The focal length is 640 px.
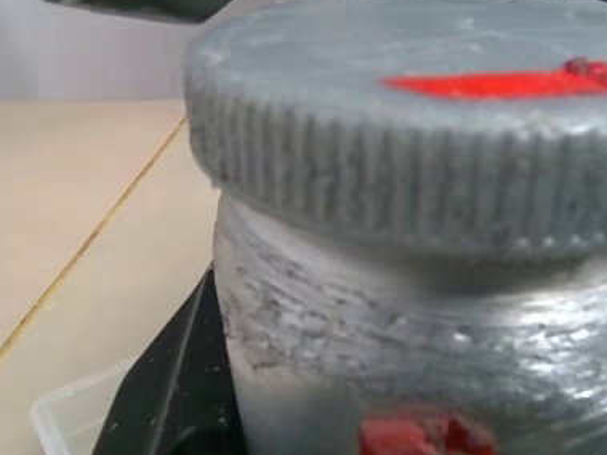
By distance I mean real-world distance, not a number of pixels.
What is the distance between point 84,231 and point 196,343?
1.451ft

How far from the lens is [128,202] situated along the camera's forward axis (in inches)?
20.40

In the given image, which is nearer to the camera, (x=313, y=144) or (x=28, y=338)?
(x=313, y=144)

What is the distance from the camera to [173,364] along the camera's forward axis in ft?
0.222

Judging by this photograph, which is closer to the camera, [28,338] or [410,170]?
[410,170]

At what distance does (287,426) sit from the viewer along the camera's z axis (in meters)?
0.058

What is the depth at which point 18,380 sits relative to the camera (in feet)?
1.157

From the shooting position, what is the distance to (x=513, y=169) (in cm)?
4.9

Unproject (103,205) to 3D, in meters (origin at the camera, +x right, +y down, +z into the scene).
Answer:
(-0.159, -0.018, 0.515)

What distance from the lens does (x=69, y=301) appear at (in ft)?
1.352

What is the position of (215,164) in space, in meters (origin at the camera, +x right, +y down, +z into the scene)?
(-0.008, -0.006, 0.057)

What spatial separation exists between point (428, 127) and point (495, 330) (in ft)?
0.058

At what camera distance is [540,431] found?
53 millimetres

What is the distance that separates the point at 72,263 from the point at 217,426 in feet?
1.373

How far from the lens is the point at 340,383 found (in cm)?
5.5
